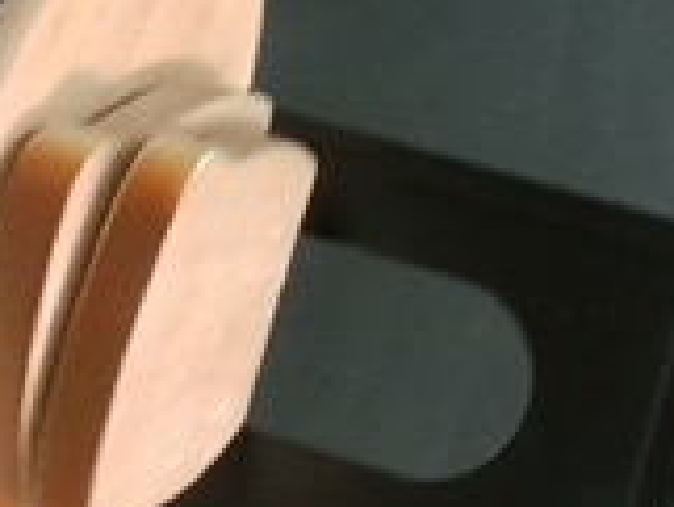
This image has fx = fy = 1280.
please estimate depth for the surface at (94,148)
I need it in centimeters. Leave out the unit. 24.1
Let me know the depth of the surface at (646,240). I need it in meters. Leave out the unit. 0.333
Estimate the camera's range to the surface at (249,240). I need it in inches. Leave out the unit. 11.3
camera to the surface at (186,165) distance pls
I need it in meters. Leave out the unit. 0.243
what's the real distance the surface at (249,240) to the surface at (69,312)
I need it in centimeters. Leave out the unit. 5.4
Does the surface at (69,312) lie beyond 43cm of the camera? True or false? False
